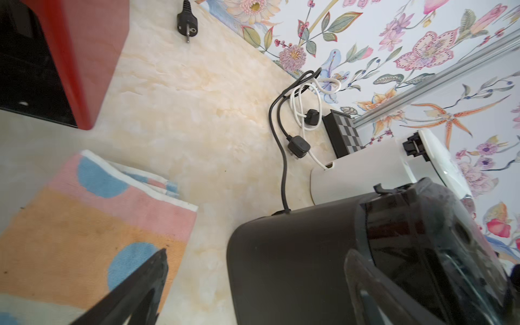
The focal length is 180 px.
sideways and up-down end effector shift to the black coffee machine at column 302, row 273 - right by 4.0 cm / down by 7.3 cm
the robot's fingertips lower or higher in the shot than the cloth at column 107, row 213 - lower
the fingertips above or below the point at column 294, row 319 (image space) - above
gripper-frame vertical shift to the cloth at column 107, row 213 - down by 2.5 cm
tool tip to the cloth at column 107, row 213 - 14.7 cm
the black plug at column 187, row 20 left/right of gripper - left
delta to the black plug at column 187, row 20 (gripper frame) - left by 12.6 cm / up by 14.7 cm / forward by 33.2 cm
